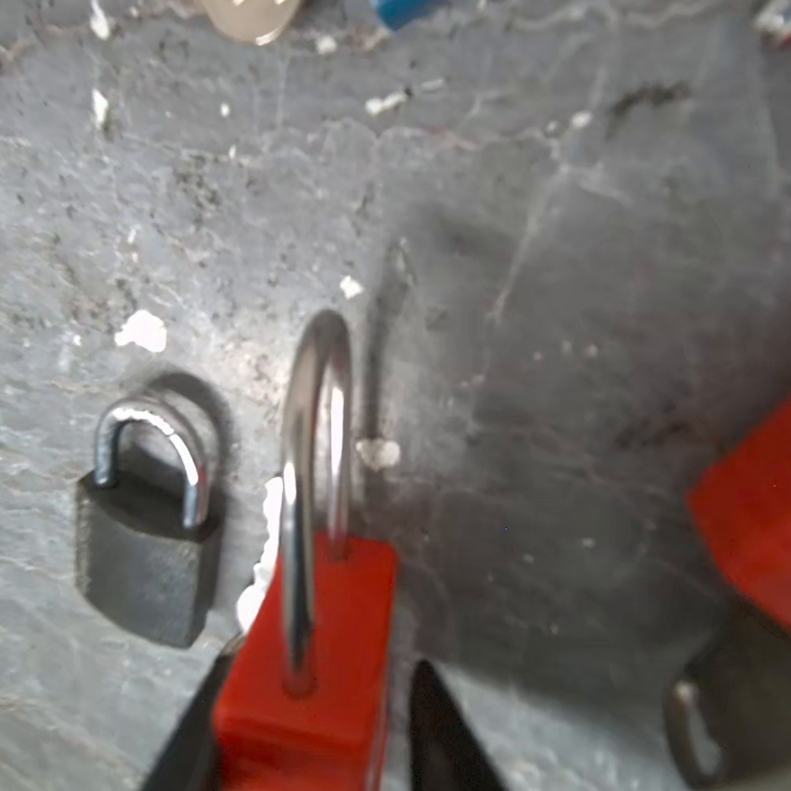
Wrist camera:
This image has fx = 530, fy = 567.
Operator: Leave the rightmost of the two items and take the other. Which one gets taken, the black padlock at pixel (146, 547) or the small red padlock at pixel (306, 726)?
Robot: the black padlock
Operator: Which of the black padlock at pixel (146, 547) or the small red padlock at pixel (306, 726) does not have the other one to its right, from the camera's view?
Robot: the small red padlock
